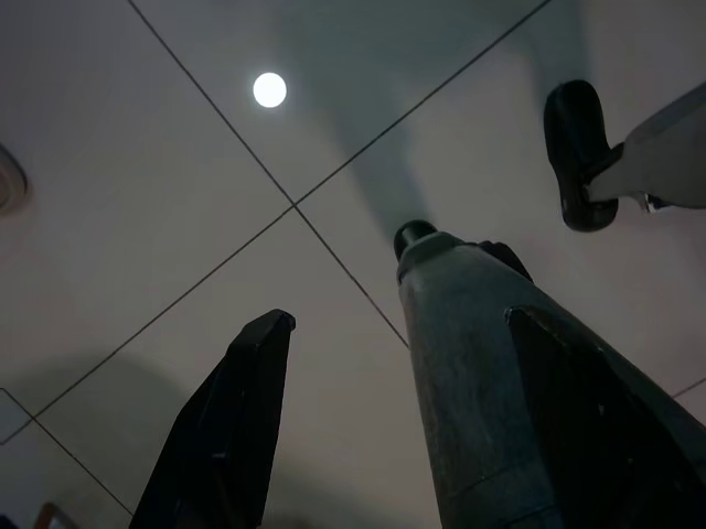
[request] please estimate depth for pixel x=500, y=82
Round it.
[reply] Around 56 cm
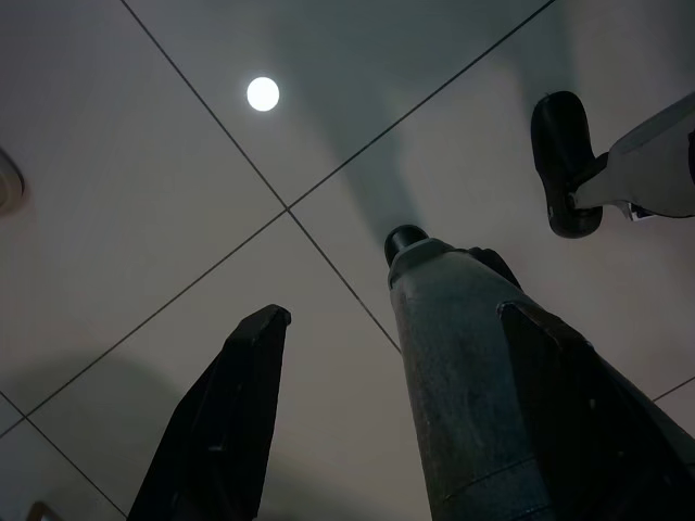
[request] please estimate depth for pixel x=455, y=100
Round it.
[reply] Around 57 cm
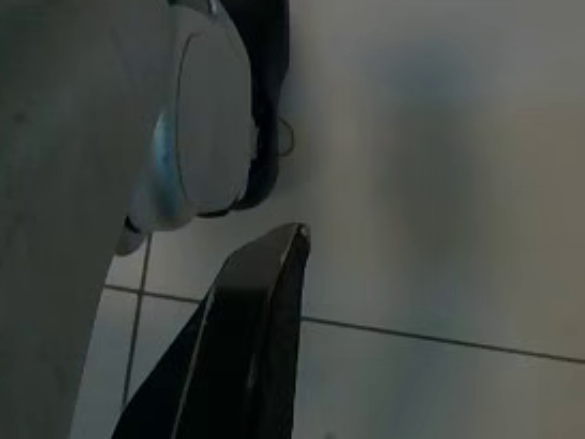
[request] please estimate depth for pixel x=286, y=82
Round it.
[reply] Around 61 cm
